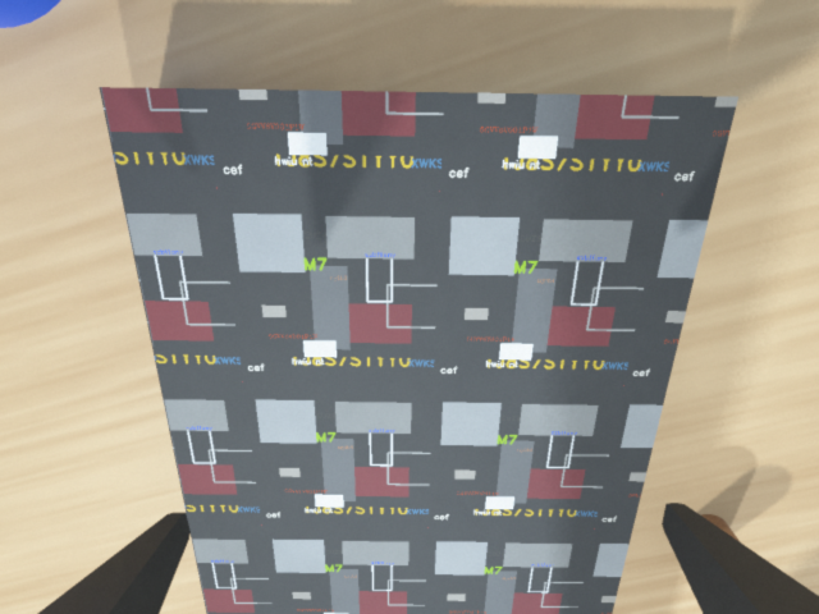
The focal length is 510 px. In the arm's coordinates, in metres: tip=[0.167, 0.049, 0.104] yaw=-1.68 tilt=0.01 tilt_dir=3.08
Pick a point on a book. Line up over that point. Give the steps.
Book: pixel (413, 333)
Going straight down, the gripper lands at: (419, 363)
Gap right in the picture ≈ -0.001 m
Gap up in the picture ≈ 0.011 m
Picture right, in the arm's axes = (cos(yaw), sin(yaw)) = (cos(-1.68), sin(-1.68)) = (-0.109, -0.994)
Picture up, in the arm's axes = (-sin(yaw), cos(yaw)) = (0.994, -0.109)
Move = gap right × picture right + gap up × picture up = -0.001 × (-0.109, -0.994) + 0.011 × (0.994, -0.109) = (0.011, 0.000) m
Goal = tip + move = (0.167, 0.049) + (0.011, 0.000) = (0.178, 0.049) m
Length of the move = √(0.011² + 0.000²) = 0.011 m
Lined up already (within 0.02 m)? 0.011 < 0.02, so yes
